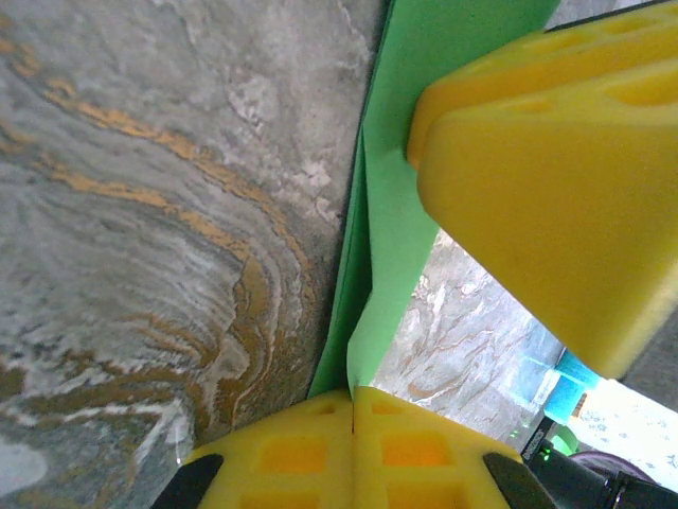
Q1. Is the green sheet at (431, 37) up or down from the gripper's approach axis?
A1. up

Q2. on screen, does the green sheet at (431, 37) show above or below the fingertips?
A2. above

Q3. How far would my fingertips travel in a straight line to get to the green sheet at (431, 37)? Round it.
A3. 8 centimeters

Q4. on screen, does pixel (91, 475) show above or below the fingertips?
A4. below

